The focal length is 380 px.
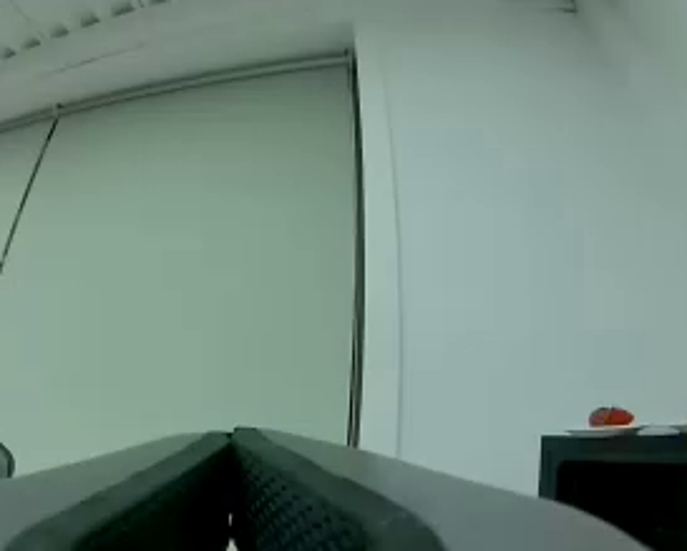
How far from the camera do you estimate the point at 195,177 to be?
4.702 ft

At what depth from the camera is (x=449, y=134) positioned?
119.5 cm

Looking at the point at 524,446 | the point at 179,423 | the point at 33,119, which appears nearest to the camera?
the point at 524,446

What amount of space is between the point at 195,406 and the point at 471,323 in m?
0.870

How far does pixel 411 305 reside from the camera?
1.041 m

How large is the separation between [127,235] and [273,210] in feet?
2.032

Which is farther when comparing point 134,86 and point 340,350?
point 134,86

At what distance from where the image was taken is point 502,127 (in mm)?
1192

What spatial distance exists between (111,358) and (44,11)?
183.7 cm

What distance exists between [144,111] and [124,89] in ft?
0.795

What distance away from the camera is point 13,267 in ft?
4.425

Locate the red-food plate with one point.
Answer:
[612,418]

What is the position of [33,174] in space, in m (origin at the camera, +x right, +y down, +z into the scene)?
(-1.590, -0.523, 1.520)

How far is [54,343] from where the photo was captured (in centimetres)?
123.0

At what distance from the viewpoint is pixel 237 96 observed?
1559 mm

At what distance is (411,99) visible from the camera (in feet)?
4.108

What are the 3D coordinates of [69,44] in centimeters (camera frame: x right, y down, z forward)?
(-137.7, -123.5, 144.6)

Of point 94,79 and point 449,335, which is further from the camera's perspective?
point 94,79
